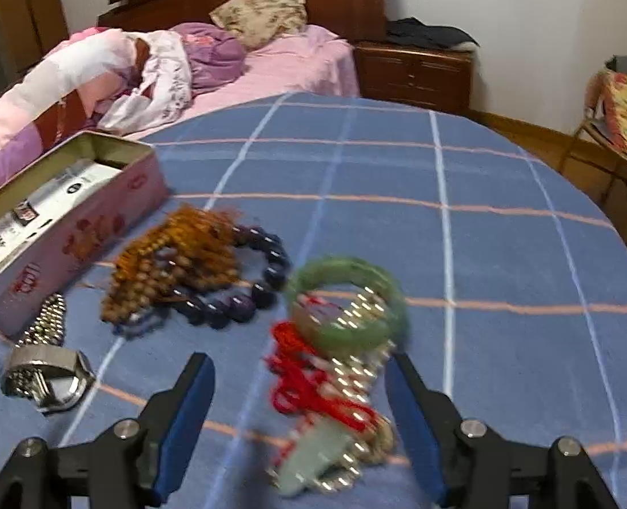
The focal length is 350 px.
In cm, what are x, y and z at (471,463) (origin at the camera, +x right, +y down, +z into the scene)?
(3.6, 4.6, 6.2)

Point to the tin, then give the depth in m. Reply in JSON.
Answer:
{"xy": [77, 217], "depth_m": 0.219}

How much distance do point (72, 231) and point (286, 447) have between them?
0.216m

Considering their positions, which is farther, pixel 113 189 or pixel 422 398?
pixel 113 189

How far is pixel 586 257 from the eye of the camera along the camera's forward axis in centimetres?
19.3

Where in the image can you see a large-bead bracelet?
(248, 280)

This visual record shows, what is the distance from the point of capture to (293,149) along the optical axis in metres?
0.323

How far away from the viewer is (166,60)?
2.984 feet

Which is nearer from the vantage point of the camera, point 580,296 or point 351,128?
point 580,296

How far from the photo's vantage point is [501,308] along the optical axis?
0.178 meters

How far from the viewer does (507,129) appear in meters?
1.670

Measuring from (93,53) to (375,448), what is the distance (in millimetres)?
1098

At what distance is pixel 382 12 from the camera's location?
1.317 meters

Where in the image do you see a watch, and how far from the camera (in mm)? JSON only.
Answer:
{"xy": [46, 367], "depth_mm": 149}

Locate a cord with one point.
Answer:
(306, 384)

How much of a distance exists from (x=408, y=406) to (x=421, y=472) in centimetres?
2.1

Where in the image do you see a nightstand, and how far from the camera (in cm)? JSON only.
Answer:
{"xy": [414, 69], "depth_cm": 133.6}

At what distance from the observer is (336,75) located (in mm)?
1261

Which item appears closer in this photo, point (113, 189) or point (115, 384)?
point (115, 384)

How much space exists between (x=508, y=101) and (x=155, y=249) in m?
1.992

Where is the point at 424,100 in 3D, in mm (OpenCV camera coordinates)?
(502, -691, 1412)

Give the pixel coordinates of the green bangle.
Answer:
(346,304)

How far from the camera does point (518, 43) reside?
1335mm
